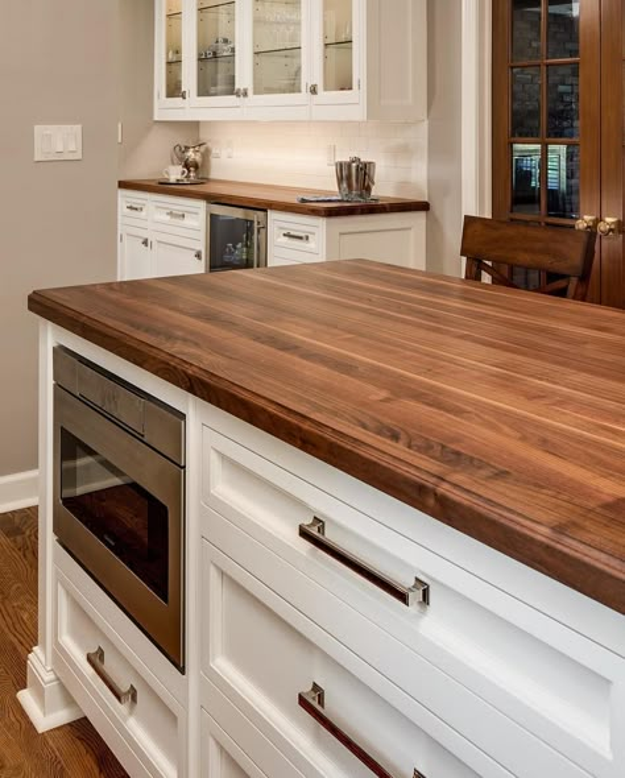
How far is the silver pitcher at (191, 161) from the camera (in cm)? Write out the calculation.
Opposite edges: (189, 144), (189, 179)
Real size ≈ 22.4 cm
Apparent size = 179 - 144 = 35 px
Focal length ≈ 950 px
Depth = focal length · real size / apparent size = 950 · 22.4 / 35 = 608.0 cm
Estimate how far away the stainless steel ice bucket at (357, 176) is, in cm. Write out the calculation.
Opposite edges: (354, 156), (354, 200)
Real size ≈ 20.2 cm
Apparent size = 200 - 156 = 44 px
Depth = focal length · real size / apparent size = 950 · 20.2 / 44 = 436.1 cm
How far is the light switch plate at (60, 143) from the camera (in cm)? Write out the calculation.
Opposite edges: (33, 143), (82, 143)
Real size ≈ 17.1 cm
Apparent size = 82 - 33 = 49 px
Depth = focal length · real size / apparent size = 950 · 17.1 / 49 = 331.5 cm
